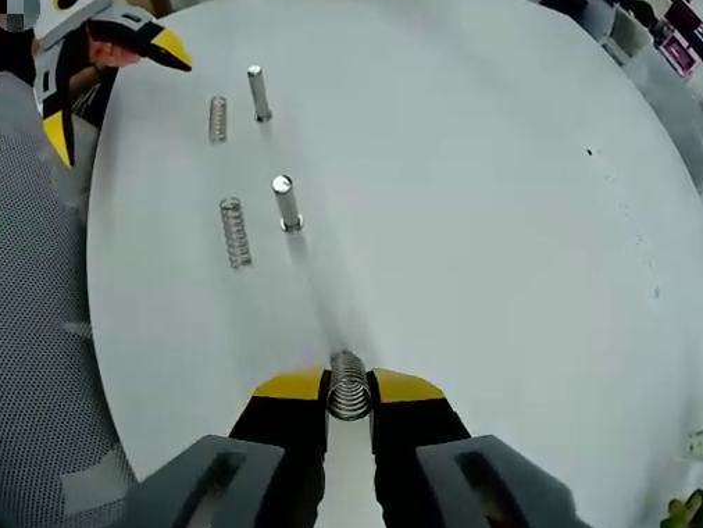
Q1. Depth reading at the spot at pixel [266, 348] (cm)?
A1. 18 centimetres or so.

Q2. How much depth separates the spot at pixel [111, 257] from the spot at pixel [432, 29] (cm)?
A2. 15 centimetres.

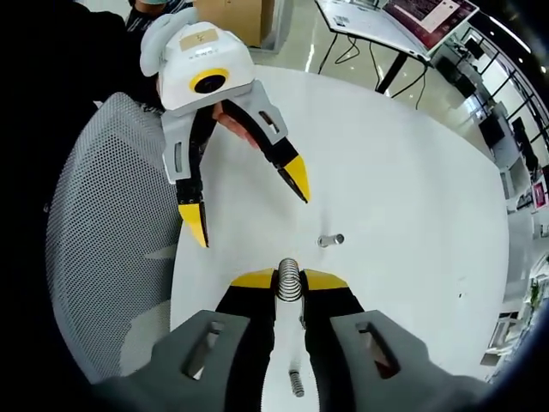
Q3. Depth reading at the spot at pixel [128, 218] (cm)?
A3. 17 centimetres or so.

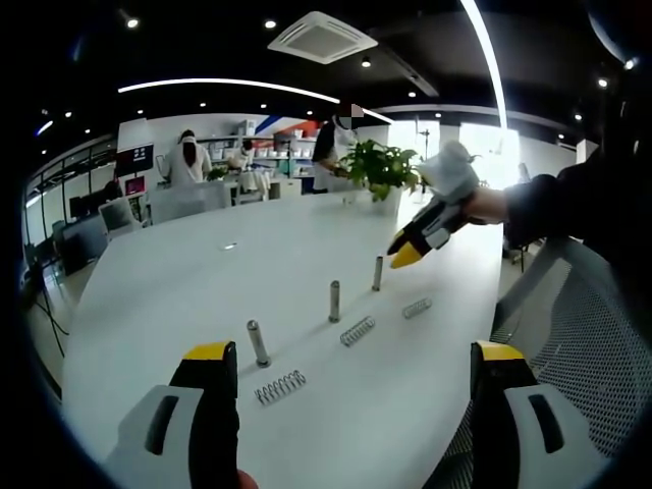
Q4. Depth reading at the spot at pixel [301, 400] (cm)?
A4. 16 centimetres or so.

